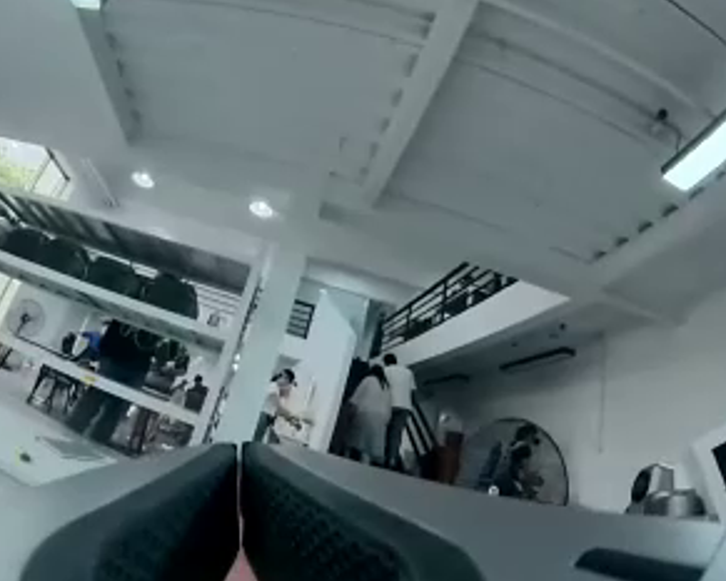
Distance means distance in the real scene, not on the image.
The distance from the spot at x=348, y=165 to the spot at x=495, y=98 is 1.18 m.
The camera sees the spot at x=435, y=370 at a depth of 7.24 m.
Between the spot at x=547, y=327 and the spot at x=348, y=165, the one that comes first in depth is the spot at x=348, y=165.
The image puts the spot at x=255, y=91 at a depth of 2.27 m.
